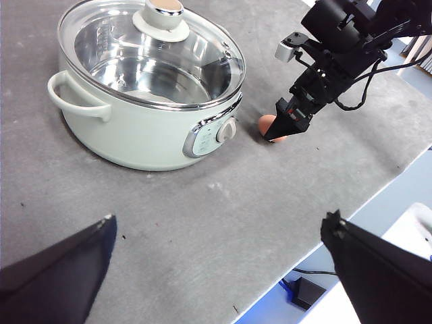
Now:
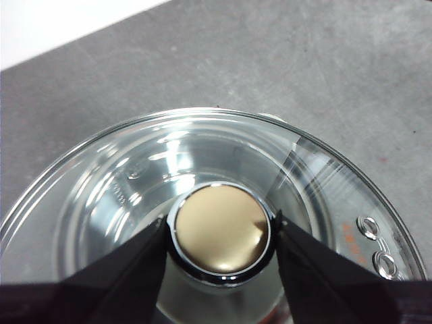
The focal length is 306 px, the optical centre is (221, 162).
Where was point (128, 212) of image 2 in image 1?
out of view
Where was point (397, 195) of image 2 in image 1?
hidden
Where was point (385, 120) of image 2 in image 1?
hidden
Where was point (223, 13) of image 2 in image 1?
out of view
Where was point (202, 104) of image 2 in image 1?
hidden
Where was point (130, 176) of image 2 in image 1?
out of view
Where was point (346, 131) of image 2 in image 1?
[269, 81]
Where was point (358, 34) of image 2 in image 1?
[288, 34]
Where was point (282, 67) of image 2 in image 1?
[231, 36]
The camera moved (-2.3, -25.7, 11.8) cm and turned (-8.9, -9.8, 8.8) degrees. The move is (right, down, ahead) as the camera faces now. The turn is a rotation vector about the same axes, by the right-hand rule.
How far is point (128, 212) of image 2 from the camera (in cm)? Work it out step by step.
In image 1: out of view, so can't triangulate
Depth by eye ≈ 20.1 cm
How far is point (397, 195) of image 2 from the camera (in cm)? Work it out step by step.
In image 1: hidden, so can't triangulate
Depth by eye ≈ 45.6 cm
